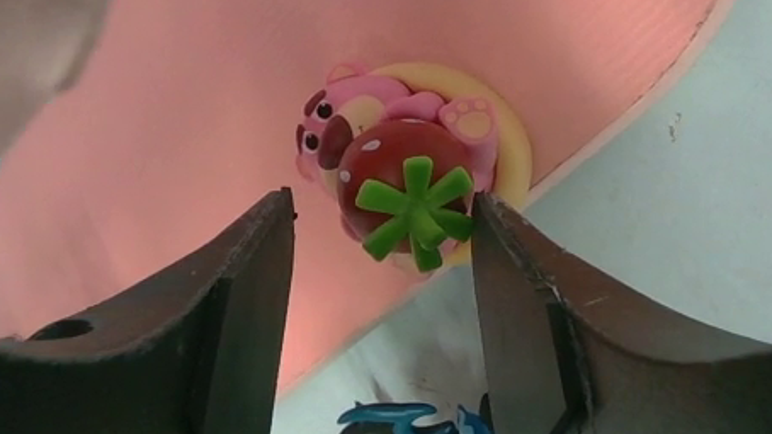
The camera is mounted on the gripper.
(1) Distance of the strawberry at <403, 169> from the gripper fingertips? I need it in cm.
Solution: Approximately 1.1 cm.
